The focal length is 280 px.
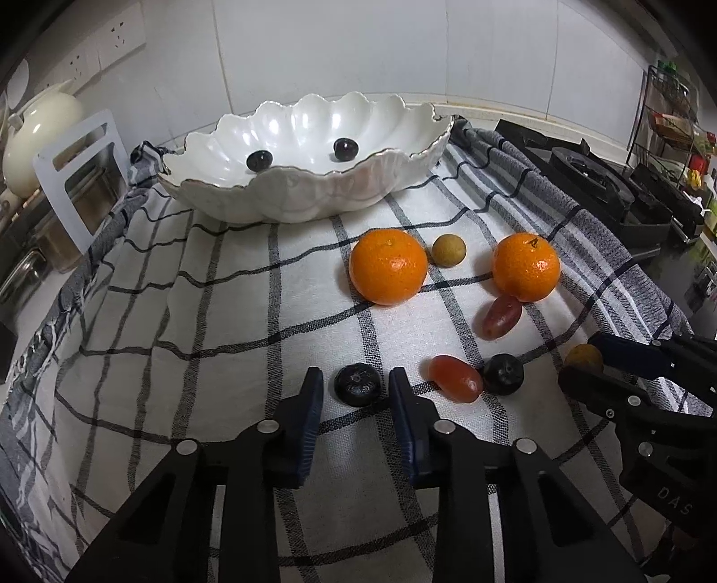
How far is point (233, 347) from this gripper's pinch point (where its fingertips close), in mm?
74

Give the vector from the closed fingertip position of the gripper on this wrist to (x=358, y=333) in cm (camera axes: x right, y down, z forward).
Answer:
(0.2, -1.9, 2.1)

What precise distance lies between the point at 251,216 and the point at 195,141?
6.97 inches

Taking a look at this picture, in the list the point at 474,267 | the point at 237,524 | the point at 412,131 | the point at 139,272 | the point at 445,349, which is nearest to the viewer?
the point at 237,524

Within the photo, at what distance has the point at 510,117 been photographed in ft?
1.192

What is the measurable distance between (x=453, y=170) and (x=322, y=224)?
16.4 centimetres

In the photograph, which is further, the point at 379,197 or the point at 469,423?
the point at 379,197

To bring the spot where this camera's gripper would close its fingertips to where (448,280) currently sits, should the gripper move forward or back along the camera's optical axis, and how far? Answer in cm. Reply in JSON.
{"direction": "forward", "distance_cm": 4.2}

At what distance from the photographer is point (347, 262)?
18.6cm

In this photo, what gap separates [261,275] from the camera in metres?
0.183

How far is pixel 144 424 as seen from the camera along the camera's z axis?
0.117m

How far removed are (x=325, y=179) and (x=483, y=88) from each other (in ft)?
1.415

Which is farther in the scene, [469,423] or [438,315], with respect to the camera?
[438,315]

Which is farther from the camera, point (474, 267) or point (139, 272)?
point (139, 272)

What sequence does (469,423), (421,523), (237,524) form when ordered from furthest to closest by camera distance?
1. (469,423)
2. (421,523)
3. (237,524)

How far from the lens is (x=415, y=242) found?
0.493 ft

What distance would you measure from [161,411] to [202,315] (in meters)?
0.069

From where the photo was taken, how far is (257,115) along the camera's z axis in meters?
0.289

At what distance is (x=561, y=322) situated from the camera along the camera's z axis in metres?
0.145

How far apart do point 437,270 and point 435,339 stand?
0.054 metres

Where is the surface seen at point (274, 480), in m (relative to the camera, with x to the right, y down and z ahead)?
(-0.023, 0.049, 0.064)

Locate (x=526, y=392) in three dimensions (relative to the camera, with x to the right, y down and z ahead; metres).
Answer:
(0.092, 0.047, 0.122)

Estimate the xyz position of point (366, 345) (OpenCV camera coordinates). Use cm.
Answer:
(0.6, 2.2, 14.7)

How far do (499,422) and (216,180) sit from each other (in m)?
0.317

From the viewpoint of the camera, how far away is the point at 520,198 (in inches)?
8.53

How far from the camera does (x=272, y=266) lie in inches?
7.41

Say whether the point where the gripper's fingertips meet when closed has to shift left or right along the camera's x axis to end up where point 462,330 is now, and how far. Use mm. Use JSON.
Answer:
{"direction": "right", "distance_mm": 61}
